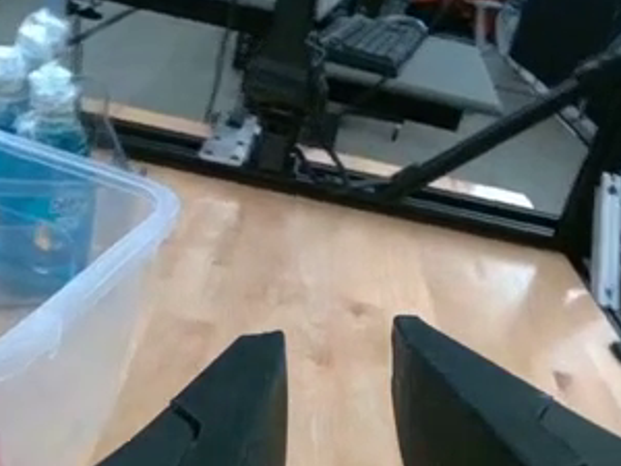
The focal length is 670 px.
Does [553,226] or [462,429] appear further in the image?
[553,226]

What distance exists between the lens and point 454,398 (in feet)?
0.256

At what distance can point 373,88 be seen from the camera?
110.1cm

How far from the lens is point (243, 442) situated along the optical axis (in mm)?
67

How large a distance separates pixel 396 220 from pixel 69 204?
0.456 m

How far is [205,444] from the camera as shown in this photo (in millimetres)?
66

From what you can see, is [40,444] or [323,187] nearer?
[40,444]

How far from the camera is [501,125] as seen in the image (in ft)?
2.430

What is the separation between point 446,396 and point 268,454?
2.2 centimetres

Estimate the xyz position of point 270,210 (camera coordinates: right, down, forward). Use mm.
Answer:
(-45, -25, 722)

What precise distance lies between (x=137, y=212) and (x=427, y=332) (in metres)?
0.290

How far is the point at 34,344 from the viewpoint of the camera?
0.758 feet

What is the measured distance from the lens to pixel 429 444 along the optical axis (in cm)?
8.7

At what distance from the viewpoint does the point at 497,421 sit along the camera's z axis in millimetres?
71

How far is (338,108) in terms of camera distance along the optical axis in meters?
1.138

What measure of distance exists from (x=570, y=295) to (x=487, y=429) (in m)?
0.683

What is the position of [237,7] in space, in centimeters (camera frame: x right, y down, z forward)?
(-12.0, -36.3, 106.9)

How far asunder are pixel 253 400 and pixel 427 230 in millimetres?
708

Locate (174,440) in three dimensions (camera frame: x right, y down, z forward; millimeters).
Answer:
(-14, 21, 67)

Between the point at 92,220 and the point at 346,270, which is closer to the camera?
the point at 92,220

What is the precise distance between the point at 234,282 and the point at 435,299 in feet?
0.622

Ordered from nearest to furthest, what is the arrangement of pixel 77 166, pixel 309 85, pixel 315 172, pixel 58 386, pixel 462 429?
pixel 462 429
pixel 58 386
pixel 77 166
pixel 309 85
pixel 315 172

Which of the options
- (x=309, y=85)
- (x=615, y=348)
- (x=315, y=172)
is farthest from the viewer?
(x=315, y=172)
